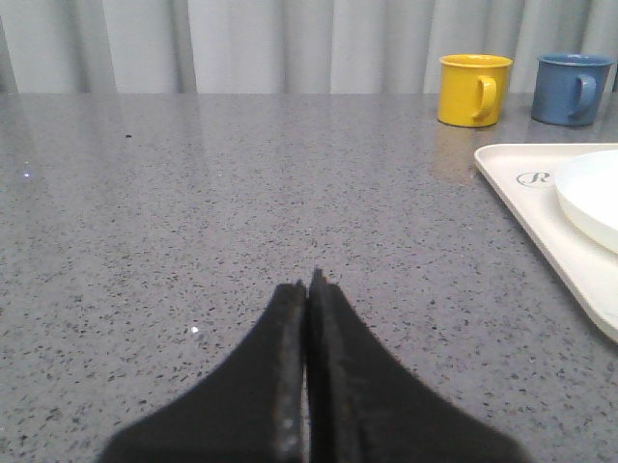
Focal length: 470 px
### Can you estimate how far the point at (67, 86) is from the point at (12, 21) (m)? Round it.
approx 0.11m

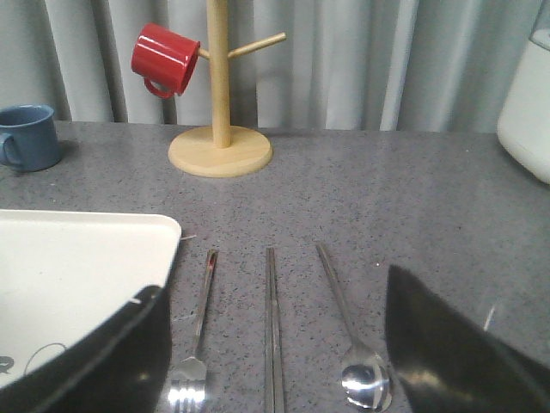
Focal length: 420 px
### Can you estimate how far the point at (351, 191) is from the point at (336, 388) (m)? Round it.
approx 0.28m

